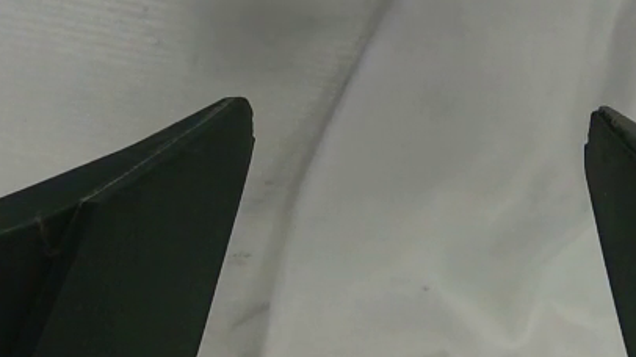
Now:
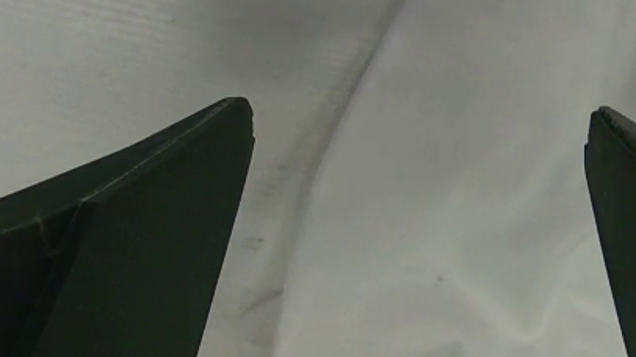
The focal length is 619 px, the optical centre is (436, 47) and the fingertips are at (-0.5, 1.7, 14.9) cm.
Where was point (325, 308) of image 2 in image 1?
[312, 320]
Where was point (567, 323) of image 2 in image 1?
[551, 329]
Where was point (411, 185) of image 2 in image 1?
[395, 194]
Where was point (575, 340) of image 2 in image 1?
[559, 346]
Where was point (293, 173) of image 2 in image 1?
[278, 188]
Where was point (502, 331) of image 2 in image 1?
[487, 338]
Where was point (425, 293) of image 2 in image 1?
[410, 303]
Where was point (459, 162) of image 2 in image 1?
[443, 169]
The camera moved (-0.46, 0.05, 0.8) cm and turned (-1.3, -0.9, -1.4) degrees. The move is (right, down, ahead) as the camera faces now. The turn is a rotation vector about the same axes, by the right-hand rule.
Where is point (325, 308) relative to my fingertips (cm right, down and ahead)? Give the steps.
In image 1: (312, 320)
Lens distortion: small
Corrected for the turn = (312, 320) rotated by (1.3, 0.9, 1.4) degrees = (317, 300)
Parallax in x = 317 - 325 = -8 px, too small to triangulate
Estimated depth ≈ 24.5 cm
Right of the camera = (x - centre x) · depth / focal length = (325 - 436) · 24.5 / 619 = -4.4 cm
Down from the camera = (y - centre y) · depth / focal length = (308 - 47) · 24.5 / 619 = 10.3 cm
From the fingertips = (right, down, depth) - fingertips = (-4.4, 10.3, 24.5) - (-0.5, 1.7, 14.9) = (-3.9, 8.6, 9.6) cm
Between the fingers? no
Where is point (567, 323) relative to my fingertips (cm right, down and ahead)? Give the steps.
In image 1: (551, 329)
Lens distortion: small
Corrected for the turn = (551, 329) rotated by (1.3, 0.9, 1.4) degrees = (553, 316)
Parallax in x = 553 - 567 = -14 px
Pixels from centre = 553 - 436 = 117 px
Depth = (focal length · move right - pixels from centre · move ahead) / parallax = (619 · (-0.46) - 117 · 0.8) / (-14) = (-284.74 - 93.6) / (-14) = -378.34 / (-14) = 27.0 cm
Right of the camera = (x - centre x) · depth / focal length = (567 - 436) · 27.0 / 619 = 5.7 cm
Down from the camera = (y - centre y) · depth / focal length = (323 - 47) · 27.0 / 619 = 12.0 cm
From the fingertips = (right, down, depth) - fingertips = (5.7, 12.0, 27.0) - (-0.5, 1.7, 14.9) = (6.2, 10.3, 12.1) cm
Between the fingers? no
